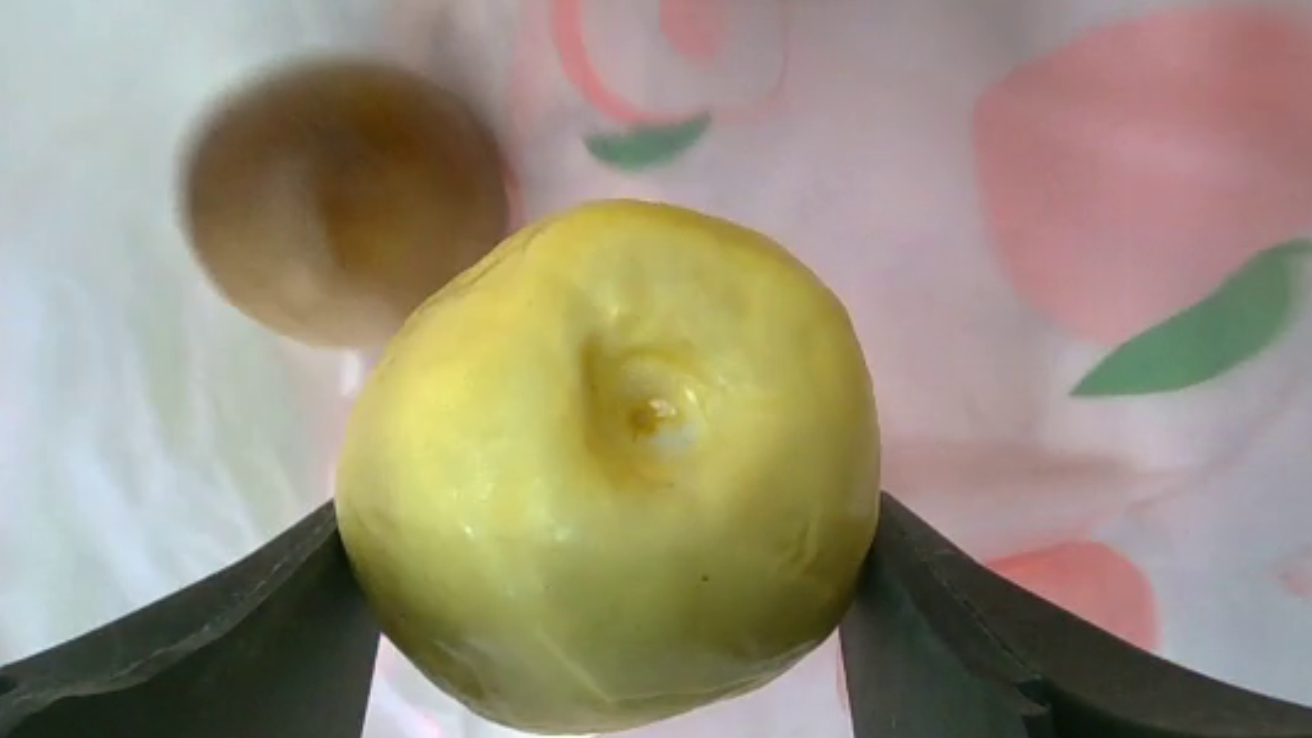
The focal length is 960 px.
> In the camera's frame, with x forward, y right, z down, what is the (x, y, z) position of the yellow lemon in metres?
(0.101, -0.006, 0.007)
> Write the position of the brown mushroom relative to the camera as x, y, z, in metres, using the axes x forward, y right, z down.
(0.210, -0.071, -0.043)
